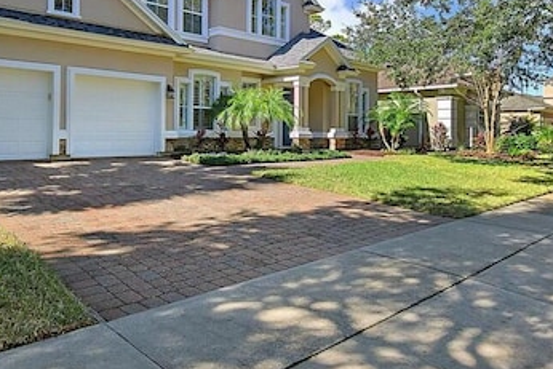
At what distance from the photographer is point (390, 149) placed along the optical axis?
20.5m

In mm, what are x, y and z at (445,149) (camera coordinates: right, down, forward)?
(8536, -1851, 23713)

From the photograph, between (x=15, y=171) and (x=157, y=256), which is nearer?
(x=157, y=256)

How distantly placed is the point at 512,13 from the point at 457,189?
3.71 meters

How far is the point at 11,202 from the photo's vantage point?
25.0ft

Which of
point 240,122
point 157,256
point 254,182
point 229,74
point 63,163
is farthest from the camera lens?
point 229,74

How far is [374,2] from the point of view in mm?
23413

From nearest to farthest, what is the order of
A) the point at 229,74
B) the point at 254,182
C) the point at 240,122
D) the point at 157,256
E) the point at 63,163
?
1. the point at 157,256
2. the point at 254,182
3. the point at 63,163
4. the point at 240,122
5. the point at 229,74

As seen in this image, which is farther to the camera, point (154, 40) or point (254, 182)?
point (154, 40)

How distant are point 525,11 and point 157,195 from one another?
24.4 feet

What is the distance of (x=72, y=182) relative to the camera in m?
9.56

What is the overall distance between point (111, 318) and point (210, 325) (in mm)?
753

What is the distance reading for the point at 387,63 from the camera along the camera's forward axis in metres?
19.8

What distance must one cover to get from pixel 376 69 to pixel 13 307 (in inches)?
788

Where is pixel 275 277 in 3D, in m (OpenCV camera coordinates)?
(0.00, 0.84, 4.58)

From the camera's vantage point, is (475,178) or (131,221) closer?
(131,221)

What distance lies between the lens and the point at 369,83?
22038 mm

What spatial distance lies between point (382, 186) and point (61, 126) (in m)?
8.79

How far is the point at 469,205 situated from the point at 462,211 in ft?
2.19

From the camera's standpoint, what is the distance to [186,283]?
14.4 feet

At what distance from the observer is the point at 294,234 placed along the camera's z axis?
245 inches

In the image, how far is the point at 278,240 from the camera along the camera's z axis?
5.90 metres

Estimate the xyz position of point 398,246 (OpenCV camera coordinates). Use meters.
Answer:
(1.44, 0.71, 5.67)
